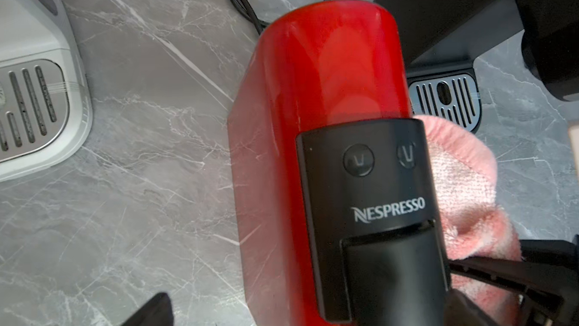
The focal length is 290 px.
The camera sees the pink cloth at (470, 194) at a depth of 17 cm.
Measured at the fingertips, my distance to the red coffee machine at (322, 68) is 9 cm.
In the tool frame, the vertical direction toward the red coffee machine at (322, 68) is up.
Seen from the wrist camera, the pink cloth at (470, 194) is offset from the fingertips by 9 cm right.
